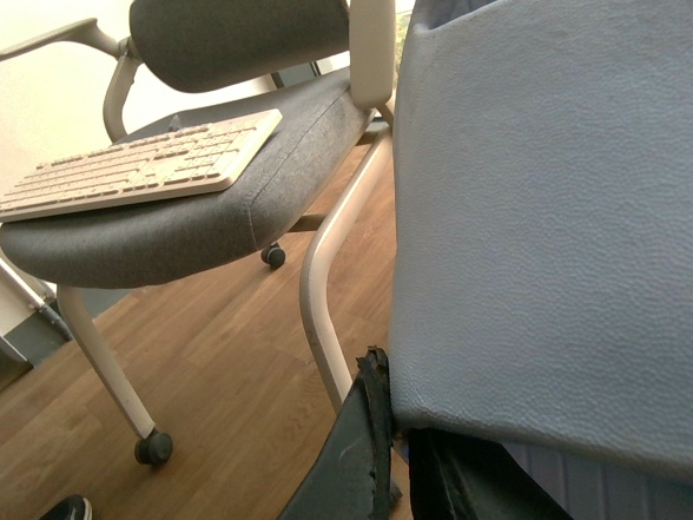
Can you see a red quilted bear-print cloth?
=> nope
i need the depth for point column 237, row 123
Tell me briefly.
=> Estimated at 550 mm.
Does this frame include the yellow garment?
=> nope
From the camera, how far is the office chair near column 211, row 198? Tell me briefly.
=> 439 mm, roughly.
